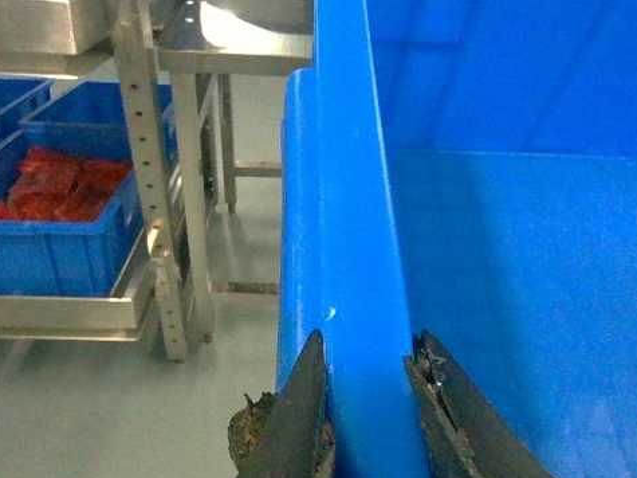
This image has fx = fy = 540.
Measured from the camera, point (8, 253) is 37.8 in away.
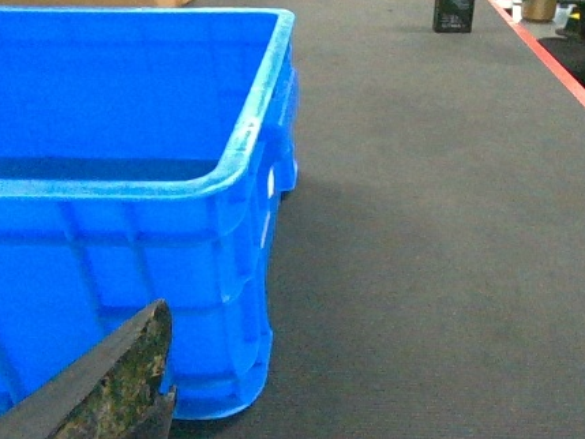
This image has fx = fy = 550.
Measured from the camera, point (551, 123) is 28.1 in away.
